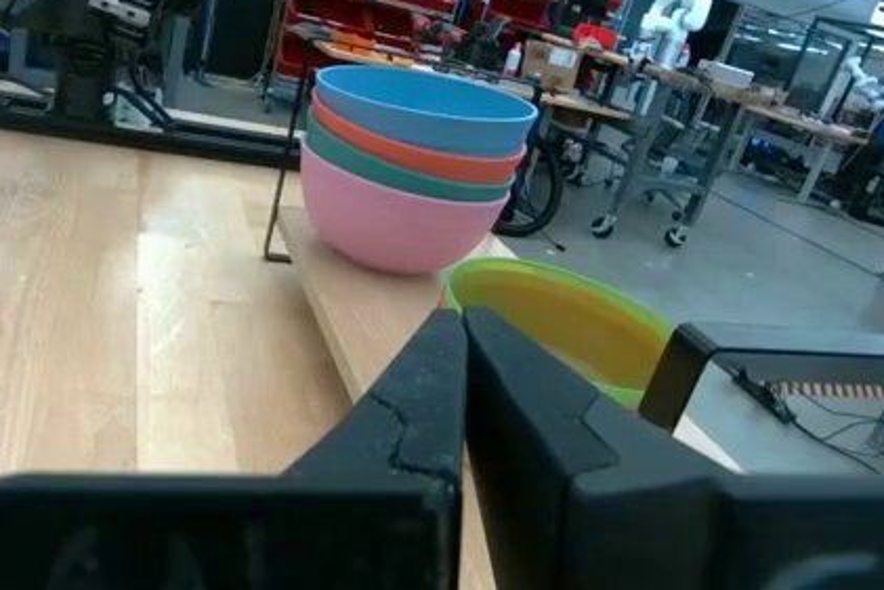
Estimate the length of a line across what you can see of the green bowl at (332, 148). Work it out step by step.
Physical size ≈ 12.6 cm
Opposite edges: (307, 134), (495, 200)
Apparent size = sqrt((495 - 307)^2 + (200 - 134)^2) = 199 px
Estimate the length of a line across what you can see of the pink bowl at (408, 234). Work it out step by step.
Physical size ≈ 12.0 cm
Opposite edges: (302, 196), (479, 242)
Apparent size = sqrt((479 - 302)^2 + (242 - 196)^2) = 183 px
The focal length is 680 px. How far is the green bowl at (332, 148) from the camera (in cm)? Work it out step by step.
Depth = focal length * physical size / apparent size = 680 * 12.6 / 199 = 43.1 cm
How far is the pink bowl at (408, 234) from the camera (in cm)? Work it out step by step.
Depth = focal length * physical size / apparent size = 680 * 12.0 / 183 = 44.6 cm
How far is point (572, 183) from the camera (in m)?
4.54
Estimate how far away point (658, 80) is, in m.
3.68
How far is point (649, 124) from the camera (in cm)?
378.7
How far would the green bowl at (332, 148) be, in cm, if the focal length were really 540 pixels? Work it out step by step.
Depth = focal length * physical size / apparent size = 540 * 12.6 / 199 = 34.2 cm
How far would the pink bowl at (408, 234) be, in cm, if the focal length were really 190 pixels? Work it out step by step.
Depth = focal length * physical size / apparent size = 190 * 12.0 / 183 = 12.5 cm
